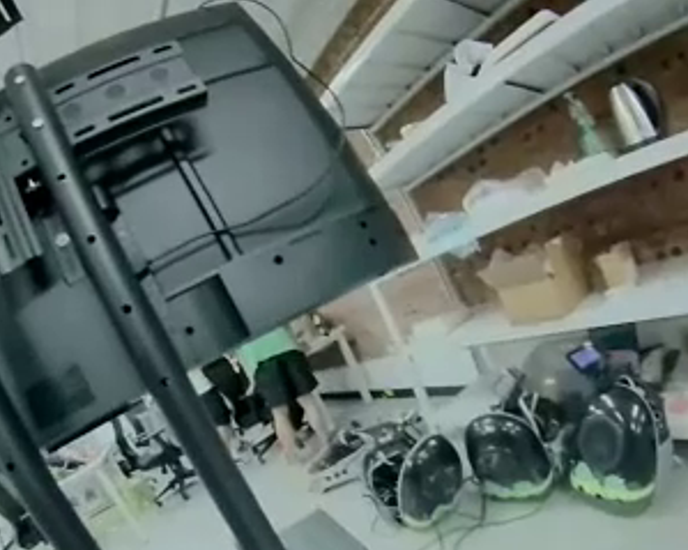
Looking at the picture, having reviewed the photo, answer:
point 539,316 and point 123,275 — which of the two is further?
point 539,316

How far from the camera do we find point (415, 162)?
1.784 m

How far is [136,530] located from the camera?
189.9 cm

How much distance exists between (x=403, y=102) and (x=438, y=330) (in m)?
1.323

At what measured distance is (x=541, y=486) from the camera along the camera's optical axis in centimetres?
108.3

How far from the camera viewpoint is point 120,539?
1.885 metres

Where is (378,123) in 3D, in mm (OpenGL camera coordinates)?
(234, 953, -2302)

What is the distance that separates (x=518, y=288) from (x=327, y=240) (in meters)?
1.051

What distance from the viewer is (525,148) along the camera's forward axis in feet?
5.868

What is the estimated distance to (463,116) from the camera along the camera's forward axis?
1409mm

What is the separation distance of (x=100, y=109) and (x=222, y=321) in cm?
35.1

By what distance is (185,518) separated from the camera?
1985 millimetres

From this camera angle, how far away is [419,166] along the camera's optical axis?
1.957 m

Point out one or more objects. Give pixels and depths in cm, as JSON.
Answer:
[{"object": "screen", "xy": [125, 222], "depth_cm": 46.2}]

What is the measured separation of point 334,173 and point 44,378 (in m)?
0.539

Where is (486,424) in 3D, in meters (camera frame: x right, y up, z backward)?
(0.533, -0.498, -1.177)

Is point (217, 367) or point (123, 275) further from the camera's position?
point (217, 367)

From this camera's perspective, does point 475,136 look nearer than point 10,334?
No
